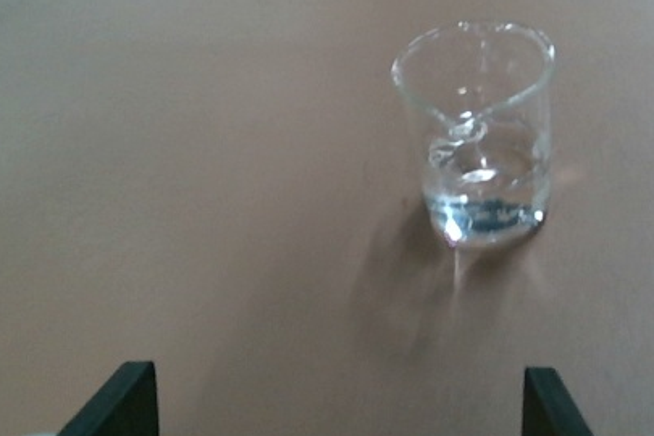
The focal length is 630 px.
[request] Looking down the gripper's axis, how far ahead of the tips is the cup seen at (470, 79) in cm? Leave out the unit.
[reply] 12.3
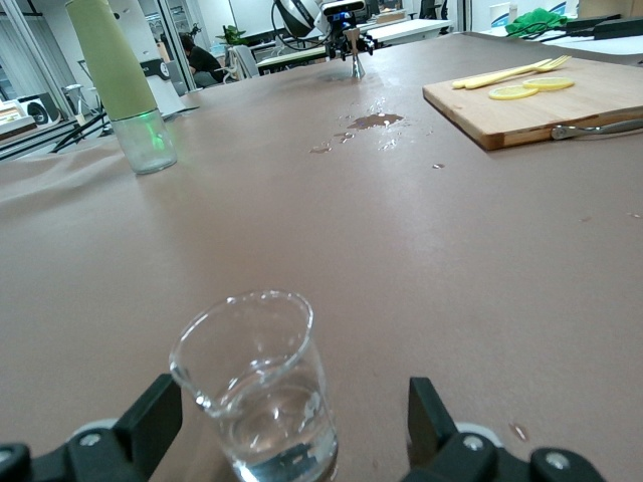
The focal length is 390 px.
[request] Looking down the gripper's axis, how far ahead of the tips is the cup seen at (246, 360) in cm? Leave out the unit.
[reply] 2.0
